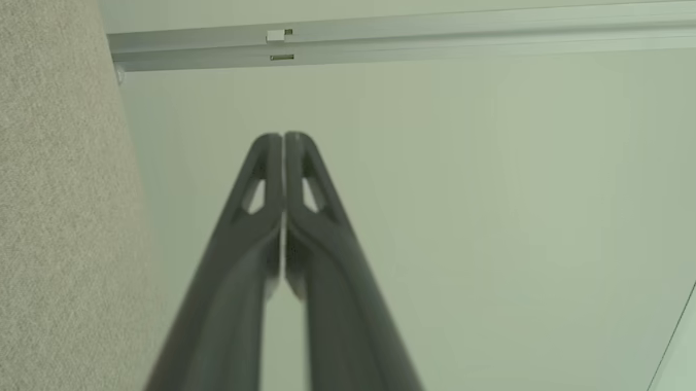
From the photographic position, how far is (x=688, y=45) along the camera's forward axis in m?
0.698

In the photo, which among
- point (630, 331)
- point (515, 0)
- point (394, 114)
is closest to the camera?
point (515, 0)

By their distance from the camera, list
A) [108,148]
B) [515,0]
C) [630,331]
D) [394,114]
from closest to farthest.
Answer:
[108,148] < [515,0] < [394,114] < [630,331]

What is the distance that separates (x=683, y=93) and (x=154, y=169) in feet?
2.595

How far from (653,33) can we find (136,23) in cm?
68.6

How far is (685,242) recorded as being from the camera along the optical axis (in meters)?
0.915

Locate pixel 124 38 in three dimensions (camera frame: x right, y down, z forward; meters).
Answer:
(-0.314, -0.220, 0.652)

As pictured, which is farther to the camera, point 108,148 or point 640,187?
point 640,187

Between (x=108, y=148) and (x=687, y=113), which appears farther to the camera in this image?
(x=687, y=113)

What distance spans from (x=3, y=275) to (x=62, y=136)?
89 millimetres

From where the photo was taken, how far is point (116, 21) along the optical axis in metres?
0.635

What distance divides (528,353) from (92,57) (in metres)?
0.985

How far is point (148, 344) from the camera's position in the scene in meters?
0.436

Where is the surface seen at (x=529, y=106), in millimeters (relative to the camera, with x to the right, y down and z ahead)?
(260, -131, 757)

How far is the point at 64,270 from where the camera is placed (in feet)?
0.913

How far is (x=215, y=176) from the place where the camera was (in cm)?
81.0

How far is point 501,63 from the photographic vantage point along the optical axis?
717 millimetres

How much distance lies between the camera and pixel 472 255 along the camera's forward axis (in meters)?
0.917

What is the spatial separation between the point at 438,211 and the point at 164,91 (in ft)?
1.577

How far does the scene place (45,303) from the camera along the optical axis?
0.849 feet

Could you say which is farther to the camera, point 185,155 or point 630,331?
point 630,331

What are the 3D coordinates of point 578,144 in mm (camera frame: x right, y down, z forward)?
(339, -79, 796)

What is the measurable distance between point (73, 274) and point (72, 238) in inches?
0.88
